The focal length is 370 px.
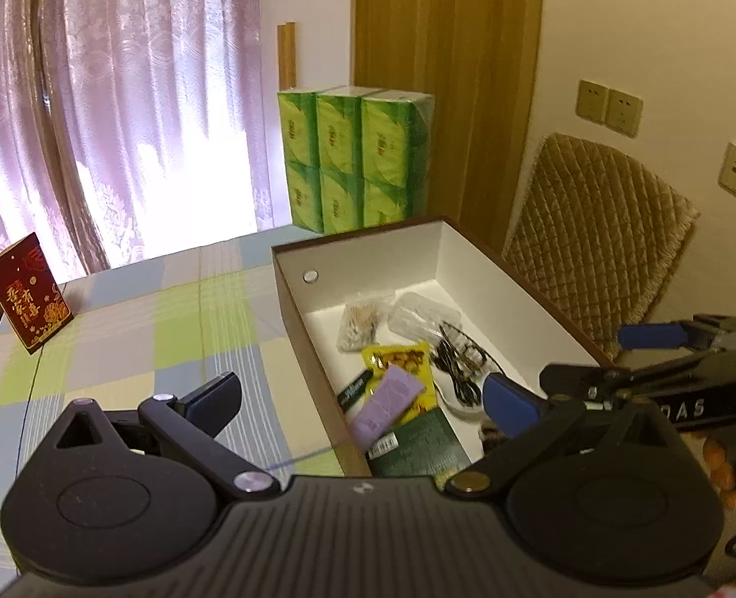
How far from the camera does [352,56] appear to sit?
55.1 cm

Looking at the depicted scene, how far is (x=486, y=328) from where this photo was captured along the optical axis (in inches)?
18.53

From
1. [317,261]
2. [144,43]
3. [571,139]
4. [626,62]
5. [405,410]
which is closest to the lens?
[405,410]

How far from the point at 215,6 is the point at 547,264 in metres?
1.348

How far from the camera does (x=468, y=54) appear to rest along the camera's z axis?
2.076 feet

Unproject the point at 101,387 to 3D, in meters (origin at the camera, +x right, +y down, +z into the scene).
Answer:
(-0.342, 0.118, 0.378)

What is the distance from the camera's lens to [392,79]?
60.3 centimetres

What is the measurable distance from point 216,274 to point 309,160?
24.5cm

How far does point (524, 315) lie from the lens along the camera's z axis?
0.394 m

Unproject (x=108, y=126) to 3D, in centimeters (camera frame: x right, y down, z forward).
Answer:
(-95.7, -62.7, 100.6)

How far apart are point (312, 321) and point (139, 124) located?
46.08 inches

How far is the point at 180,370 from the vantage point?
1.367ft

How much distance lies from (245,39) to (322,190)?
0.943 m

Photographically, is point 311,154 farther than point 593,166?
No

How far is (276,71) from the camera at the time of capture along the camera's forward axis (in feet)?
3.373

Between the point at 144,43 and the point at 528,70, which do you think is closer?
the point at 528,70

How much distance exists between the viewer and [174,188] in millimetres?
1276

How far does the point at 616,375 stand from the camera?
0.469 feet

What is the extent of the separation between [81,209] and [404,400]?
1386 millimetres

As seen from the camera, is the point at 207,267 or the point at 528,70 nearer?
the point at 207,267

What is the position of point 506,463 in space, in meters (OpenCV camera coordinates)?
(0.028, 0.034, 0.067)

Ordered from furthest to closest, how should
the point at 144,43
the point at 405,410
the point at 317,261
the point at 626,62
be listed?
1. the point at 144,43
2. the point at 626,62
3. the point at 317,261
4. the point at 405,410

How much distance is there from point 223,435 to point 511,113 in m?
0.891
